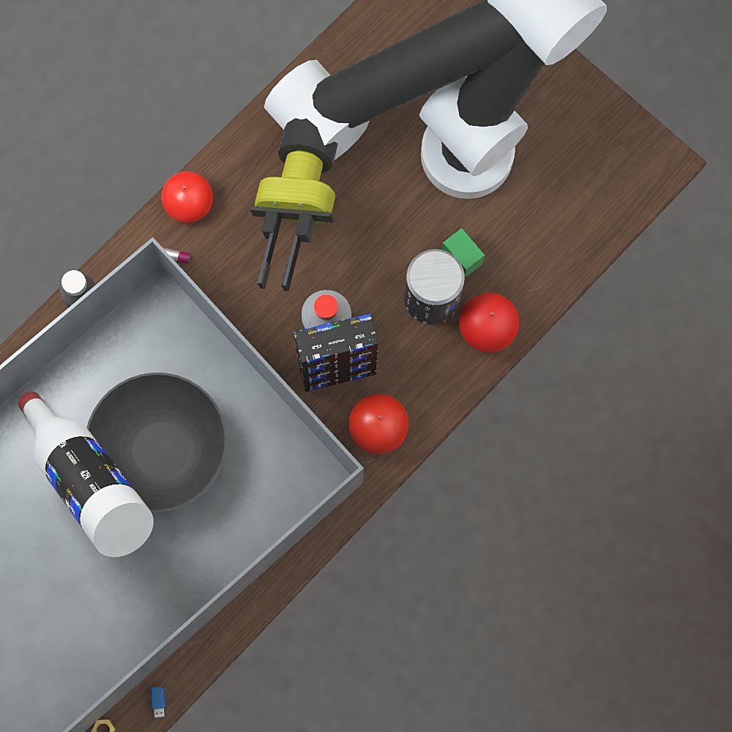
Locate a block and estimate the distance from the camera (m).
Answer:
[464,251], 2.209 m

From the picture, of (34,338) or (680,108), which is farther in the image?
(680,108)

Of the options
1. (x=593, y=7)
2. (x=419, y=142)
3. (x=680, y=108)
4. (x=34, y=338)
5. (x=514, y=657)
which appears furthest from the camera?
(x=680, y=108)

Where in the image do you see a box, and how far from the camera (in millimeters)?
(337, 352), 2045 millimeters

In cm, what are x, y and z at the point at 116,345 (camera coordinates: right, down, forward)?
(-33.1, -2.8, 221.8)

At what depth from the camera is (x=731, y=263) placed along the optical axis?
3.063m

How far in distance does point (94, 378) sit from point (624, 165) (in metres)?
0.770

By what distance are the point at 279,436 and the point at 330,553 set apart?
16.7 centimetres

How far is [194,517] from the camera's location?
216.8 cm

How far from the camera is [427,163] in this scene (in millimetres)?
2247

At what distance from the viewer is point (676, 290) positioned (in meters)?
3.051

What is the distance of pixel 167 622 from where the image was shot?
213.7 cm

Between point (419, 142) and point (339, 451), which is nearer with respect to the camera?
point (339, 451)

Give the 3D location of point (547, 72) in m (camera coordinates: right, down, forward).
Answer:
(0.251, -0.406, 2.314)

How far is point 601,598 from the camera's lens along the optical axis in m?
2.925

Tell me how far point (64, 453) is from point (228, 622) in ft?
1.028

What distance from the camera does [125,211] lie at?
307.5 centimetres

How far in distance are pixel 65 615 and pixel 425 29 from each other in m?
0.866

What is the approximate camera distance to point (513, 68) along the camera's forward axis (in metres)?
2.009
